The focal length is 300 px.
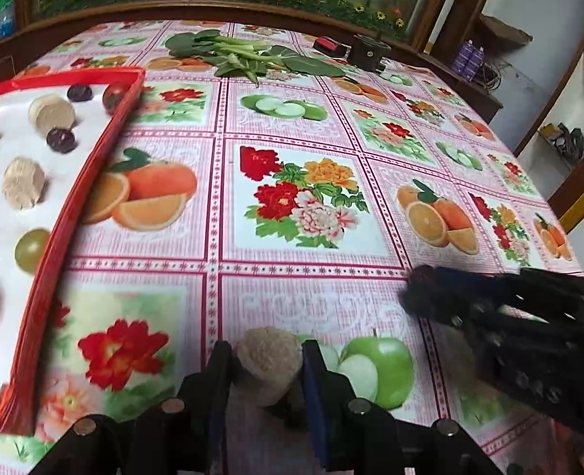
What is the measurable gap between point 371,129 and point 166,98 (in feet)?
0.69

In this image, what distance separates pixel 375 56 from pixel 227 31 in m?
0.27

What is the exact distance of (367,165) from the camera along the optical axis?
246mm

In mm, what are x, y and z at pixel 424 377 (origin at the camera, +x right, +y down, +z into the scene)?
(74, 73, 138)

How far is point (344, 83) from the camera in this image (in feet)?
1.24

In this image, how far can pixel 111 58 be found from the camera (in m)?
0.30

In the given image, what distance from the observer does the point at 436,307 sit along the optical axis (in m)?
0.14

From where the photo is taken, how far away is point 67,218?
4.45 inches

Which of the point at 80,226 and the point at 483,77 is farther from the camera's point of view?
the point at 483,77

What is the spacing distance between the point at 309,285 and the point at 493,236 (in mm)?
218

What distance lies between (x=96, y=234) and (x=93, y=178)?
0.117ft

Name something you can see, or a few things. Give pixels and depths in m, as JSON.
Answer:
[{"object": "red tray", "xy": [75, 209], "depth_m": 0.124}, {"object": "beige cane chunk", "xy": [268, 364], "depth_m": 0.099}]

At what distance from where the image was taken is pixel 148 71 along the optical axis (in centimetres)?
28.4

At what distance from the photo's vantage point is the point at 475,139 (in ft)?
1.33

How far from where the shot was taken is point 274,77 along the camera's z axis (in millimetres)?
327

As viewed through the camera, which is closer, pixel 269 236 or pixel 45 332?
pixel 45 332

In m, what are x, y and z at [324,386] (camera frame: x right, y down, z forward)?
(0.011, 0.046, 0.084)

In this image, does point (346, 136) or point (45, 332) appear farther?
point (346, 136)
